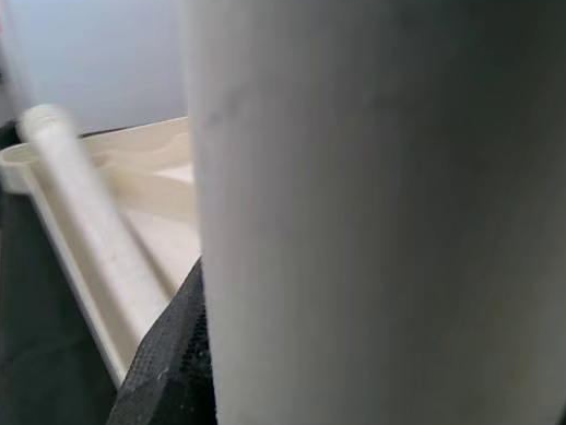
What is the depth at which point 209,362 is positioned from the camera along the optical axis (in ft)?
0.221

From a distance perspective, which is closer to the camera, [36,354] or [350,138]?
[350,138]

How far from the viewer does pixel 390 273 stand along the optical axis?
0.164ft

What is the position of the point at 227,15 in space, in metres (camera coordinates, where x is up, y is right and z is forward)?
(0.021, -0.006, 0.046)

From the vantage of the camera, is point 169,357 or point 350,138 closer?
point 350,138

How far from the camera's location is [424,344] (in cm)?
5.4

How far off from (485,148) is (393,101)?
0.035ft

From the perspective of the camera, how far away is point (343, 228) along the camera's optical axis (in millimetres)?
49

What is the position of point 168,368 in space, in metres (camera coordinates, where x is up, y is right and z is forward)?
(-0.023, -0.017, 0.066)

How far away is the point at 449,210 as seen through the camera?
0.152 feet

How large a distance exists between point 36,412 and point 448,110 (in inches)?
10.74

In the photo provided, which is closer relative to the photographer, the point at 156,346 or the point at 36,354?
the point at 156,346

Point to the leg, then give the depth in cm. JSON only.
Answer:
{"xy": [380, 197], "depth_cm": 4.7}

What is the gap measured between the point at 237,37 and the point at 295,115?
1.0 centimetres

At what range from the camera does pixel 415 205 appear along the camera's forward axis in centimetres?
4.6

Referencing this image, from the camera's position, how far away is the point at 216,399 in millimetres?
67

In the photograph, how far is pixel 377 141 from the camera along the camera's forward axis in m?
0.044
